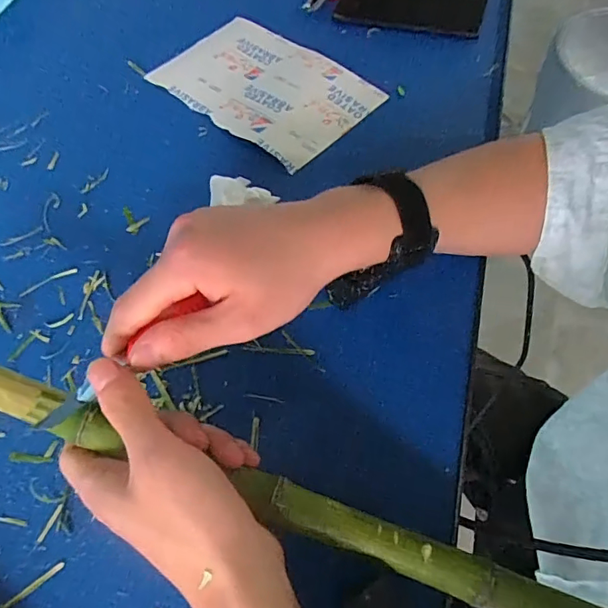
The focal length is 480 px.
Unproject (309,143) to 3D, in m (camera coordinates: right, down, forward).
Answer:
(0.004, -0.153, 0.461)

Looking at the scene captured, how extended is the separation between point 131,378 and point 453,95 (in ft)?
1.413

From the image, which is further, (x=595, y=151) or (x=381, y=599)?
(x=595, y=151)

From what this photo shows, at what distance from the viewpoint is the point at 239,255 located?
258 mm

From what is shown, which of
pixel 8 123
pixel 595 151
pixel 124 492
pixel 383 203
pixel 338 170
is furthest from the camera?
pixel 8 123

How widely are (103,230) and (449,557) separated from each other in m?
0.369

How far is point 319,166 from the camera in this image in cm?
45.0

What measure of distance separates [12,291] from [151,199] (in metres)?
0.141

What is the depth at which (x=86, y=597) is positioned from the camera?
0.925ft

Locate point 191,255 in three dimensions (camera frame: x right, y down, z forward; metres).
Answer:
(-0.060, -0.026, 0.255)

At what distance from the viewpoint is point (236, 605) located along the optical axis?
0.674 feet

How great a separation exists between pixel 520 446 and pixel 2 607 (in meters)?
0.504

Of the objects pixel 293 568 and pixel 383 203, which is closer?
pixel 293 568

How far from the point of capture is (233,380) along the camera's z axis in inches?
13.50

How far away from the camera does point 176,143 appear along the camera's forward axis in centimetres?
48.2

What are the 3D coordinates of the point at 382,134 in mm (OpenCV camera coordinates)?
(77, -169, 481)

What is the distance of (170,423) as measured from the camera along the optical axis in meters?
0.266

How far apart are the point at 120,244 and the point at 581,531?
1.527 ft

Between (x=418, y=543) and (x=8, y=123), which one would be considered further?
(x=8, y=123)

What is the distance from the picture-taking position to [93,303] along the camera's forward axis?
387 mm

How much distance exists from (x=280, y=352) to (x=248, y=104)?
10.98 inches

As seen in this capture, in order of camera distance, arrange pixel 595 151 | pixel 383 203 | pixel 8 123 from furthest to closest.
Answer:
pixel 8 123
pixel 595 151
pixel 383 203

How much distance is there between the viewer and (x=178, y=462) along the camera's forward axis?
0.227m
